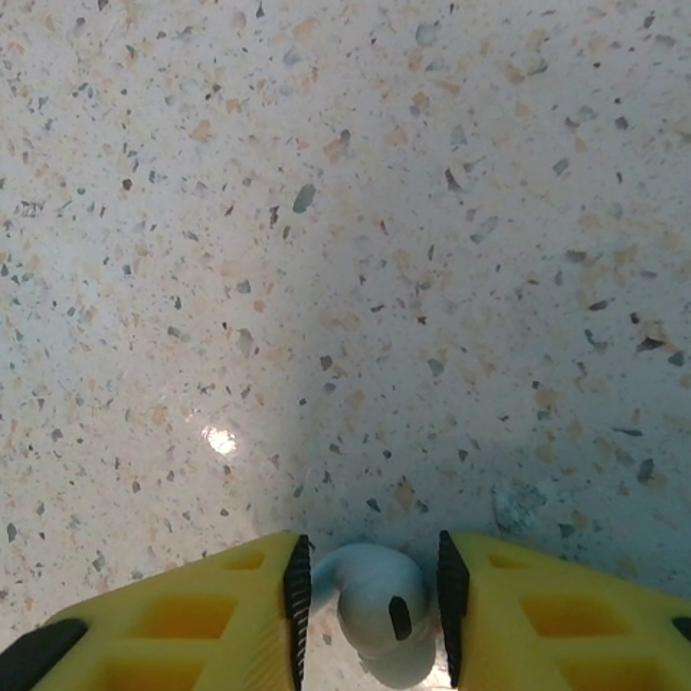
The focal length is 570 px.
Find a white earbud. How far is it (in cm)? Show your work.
Position in the image: (377, 582)
Edge pixels: (331, 553), (432, 660)
Apparent span = sqrt((432 - 331)^2 + (660 - 553)^2) = 147 px
Physical span: about 2.4 cm
Depth = focal length * physical span / apparent span = 570 * 2.4 / 147 = 9.3 cm
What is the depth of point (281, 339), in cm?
10.4
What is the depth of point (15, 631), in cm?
13.2
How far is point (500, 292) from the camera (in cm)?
9.0
